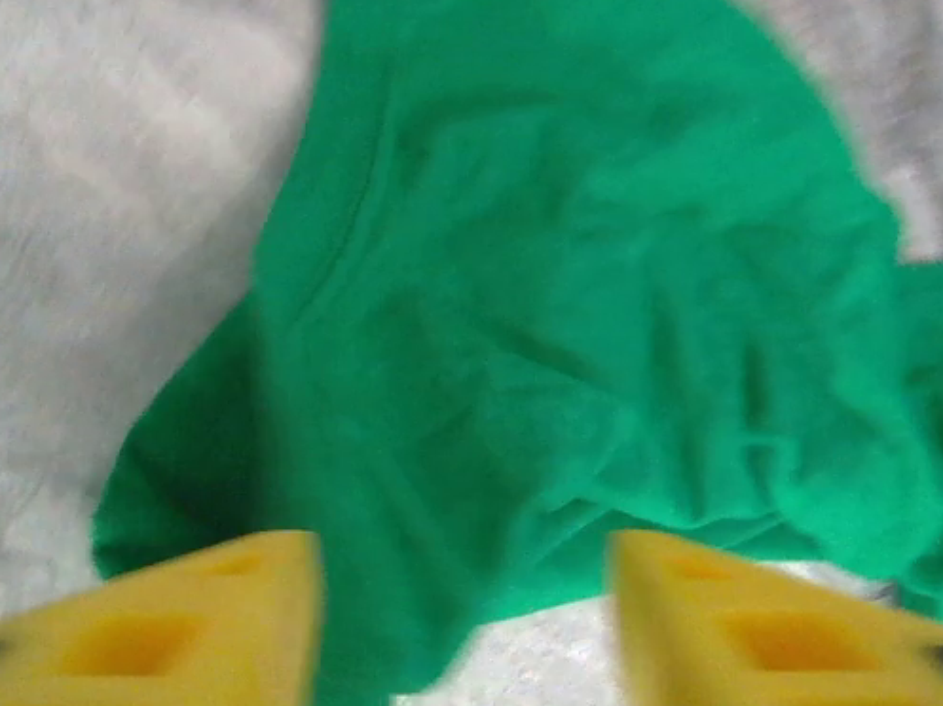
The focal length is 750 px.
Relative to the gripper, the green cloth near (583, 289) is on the right.
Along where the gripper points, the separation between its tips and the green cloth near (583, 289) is 15.9 centimeters.
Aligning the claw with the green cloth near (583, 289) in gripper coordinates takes 4.1 centimeters to the right and 3.6 centimeters down.
